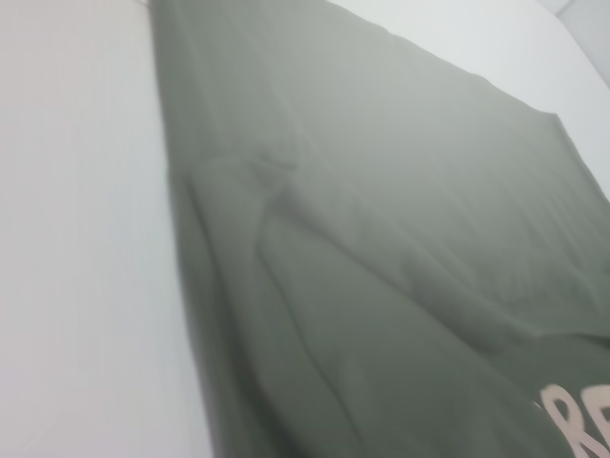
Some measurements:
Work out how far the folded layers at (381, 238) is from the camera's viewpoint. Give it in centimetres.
It's 31.4 cm away.
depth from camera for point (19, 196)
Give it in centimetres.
It's about 20.2 cm away.
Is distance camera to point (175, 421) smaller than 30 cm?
Yes.
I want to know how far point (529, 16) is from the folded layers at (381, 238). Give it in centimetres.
About 78.7 cm.
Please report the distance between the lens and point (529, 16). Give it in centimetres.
It's about 94.0 cm away.
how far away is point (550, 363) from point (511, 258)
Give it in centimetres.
About 7.8 cm apart.
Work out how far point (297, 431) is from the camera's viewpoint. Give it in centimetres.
Point (297, 431) sits about 20.9 cm away.
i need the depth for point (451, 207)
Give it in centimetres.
The depth is 38.6 cm.
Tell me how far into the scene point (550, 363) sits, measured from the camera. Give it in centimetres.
Looks like 34.3 cm.
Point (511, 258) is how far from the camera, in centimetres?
Its depth is about 39.4 cm.
